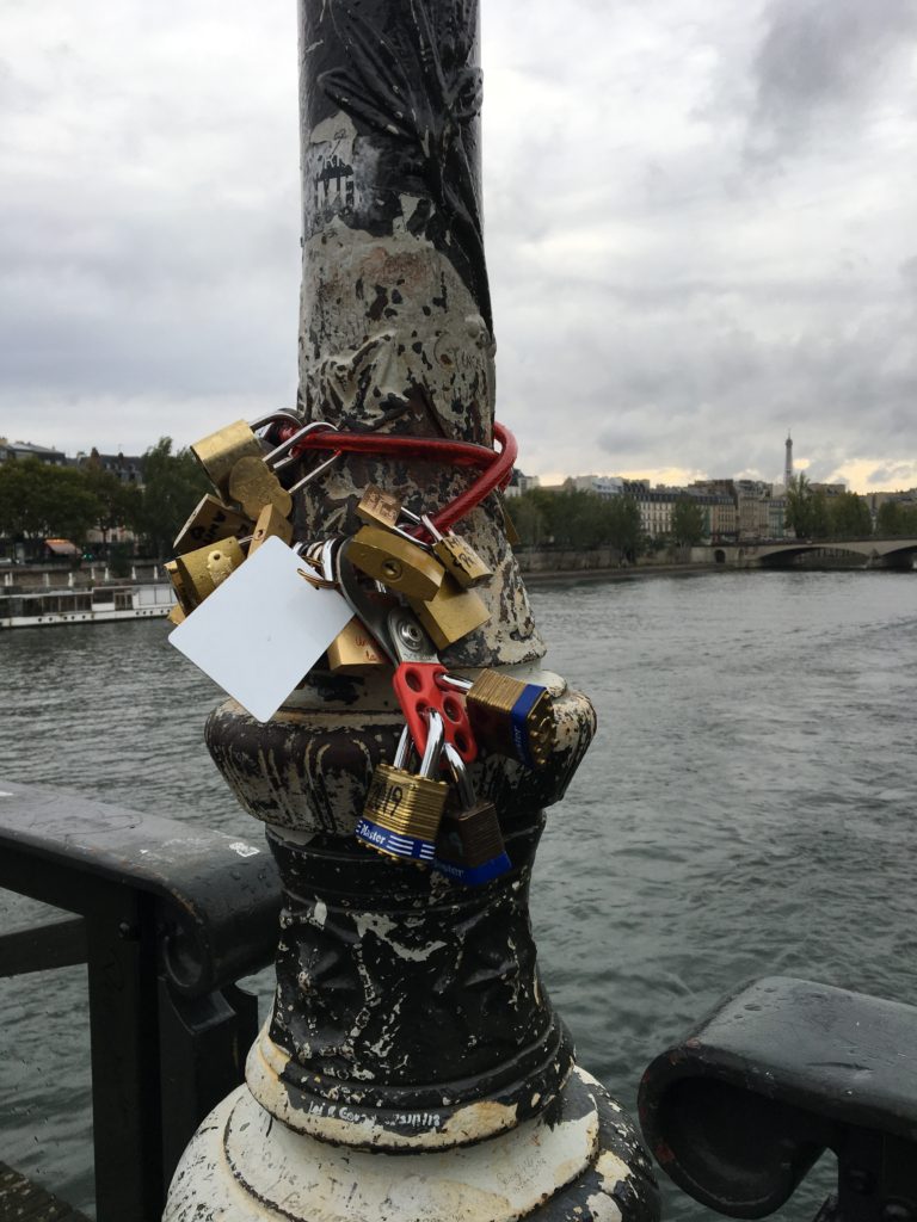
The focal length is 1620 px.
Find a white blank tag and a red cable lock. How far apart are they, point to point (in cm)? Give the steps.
White blank tag: pixel (262, 628), depth ≈ 80.0 cm
Red cable lock: pixel (426, 455), depth ≈ 85.8 cm
Offset in the image plane ≈ 12.2 cm
Depth offset = 85.8 - 80.0 = 5.8 cm
Straight-line distance = √(offset in the image plane² + depth offset²) = √(12.2² + 5.8²) = 13.5 cm
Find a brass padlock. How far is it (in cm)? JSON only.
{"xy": [406, 801], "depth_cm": 77.1}
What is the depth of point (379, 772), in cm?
78.1
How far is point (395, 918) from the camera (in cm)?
84.2
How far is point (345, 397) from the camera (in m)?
0.861
